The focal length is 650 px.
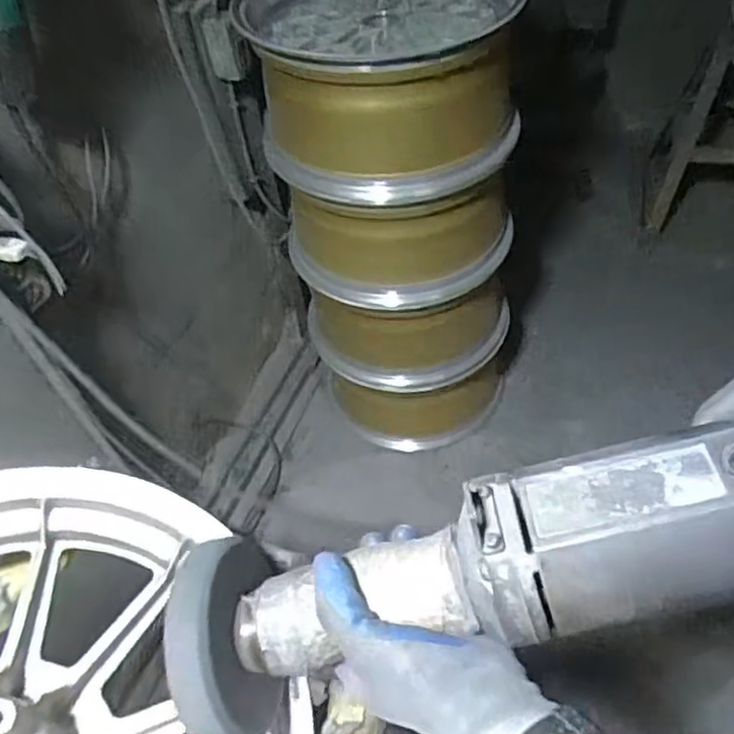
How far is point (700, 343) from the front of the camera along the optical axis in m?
2.130

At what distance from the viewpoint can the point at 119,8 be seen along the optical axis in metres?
1.022

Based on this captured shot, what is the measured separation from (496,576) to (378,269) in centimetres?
92.1

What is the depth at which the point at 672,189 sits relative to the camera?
1.985 m

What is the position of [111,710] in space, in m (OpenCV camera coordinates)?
(-0.187, 0.253, 0.522)

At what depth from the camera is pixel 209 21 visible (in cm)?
116.6

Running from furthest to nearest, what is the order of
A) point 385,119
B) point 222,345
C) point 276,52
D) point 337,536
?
point 222,345 → point 337,536 → point 385,119 → point 276,52

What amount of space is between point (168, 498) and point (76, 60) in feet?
2.695

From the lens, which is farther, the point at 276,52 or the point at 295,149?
the point at 295,149

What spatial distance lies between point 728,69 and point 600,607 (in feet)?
6.420

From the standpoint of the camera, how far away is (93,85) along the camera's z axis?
3.605ft

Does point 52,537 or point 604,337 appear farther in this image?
point 604,337

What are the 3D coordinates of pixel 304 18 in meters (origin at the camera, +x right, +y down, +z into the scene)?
(-0.108, -0.602, 1.103)

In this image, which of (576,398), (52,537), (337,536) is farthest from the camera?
(576,398)

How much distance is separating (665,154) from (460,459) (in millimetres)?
1180

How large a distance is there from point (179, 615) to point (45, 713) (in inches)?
5.20

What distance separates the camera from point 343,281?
1.256 meters

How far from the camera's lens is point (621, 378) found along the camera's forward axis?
6.793 ft

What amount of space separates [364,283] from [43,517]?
77.9 centimetres

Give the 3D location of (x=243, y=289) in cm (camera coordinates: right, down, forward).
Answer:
(-29.1, -18.7, 157.4)

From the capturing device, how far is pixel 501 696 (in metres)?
0.355

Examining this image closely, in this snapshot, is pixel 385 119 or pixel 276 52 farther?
pixel 385 119

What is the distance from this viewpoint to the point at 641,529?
1.103 feet
